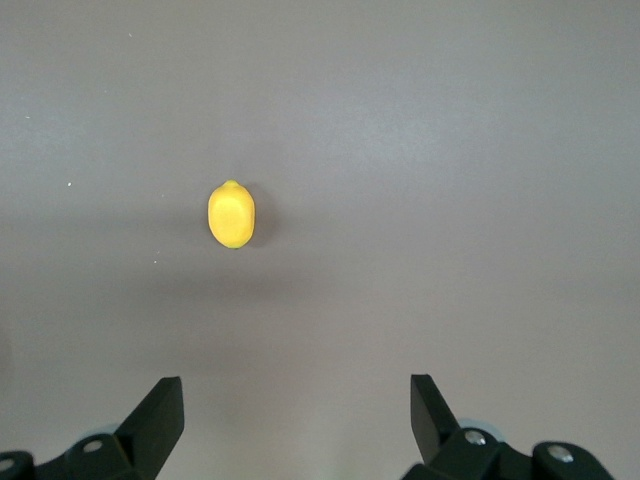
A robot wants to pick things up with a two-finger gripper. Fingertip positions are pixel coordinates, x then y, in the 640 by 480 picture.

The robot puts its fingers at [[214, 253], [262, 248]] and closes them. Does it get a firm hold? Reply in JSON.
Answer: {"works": false, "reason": "slips"}

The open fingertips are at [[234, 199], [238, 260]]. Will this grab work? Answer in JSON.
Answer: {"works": false, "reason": "finger_hits_object"}

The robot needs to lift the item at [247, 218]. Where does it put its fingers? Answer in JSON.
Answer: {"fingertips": [[205, 213], [263, 214]]}

